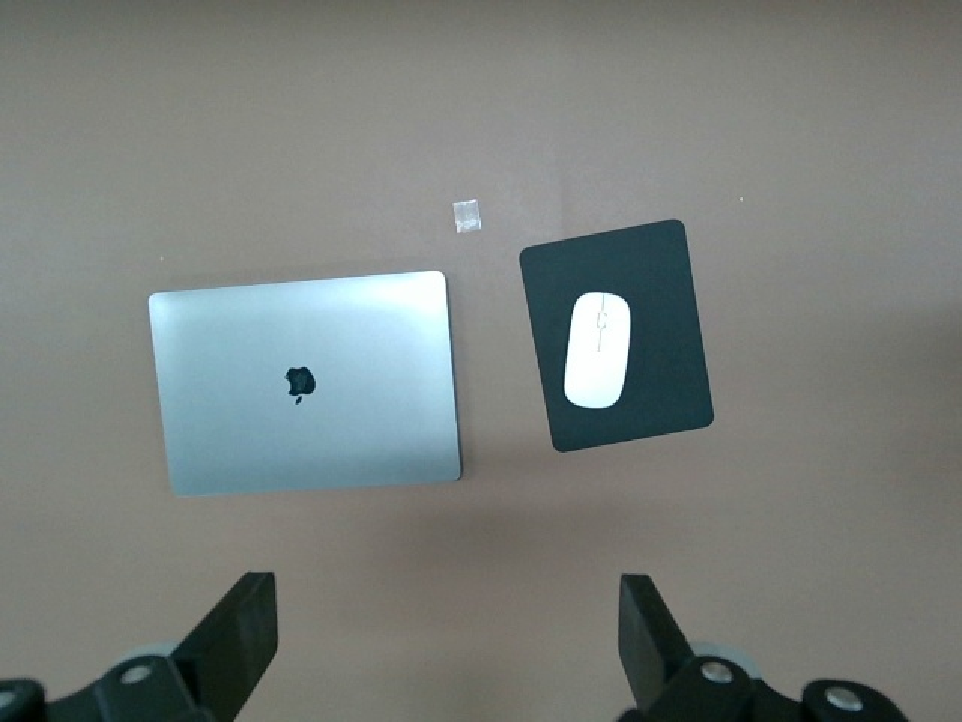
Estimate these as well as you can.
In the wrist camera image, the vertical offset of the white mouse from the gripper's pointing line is 5.5 centimetres up.
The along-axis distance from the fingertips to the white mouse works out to 41.9 centimetres.
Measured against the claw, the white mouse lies right.
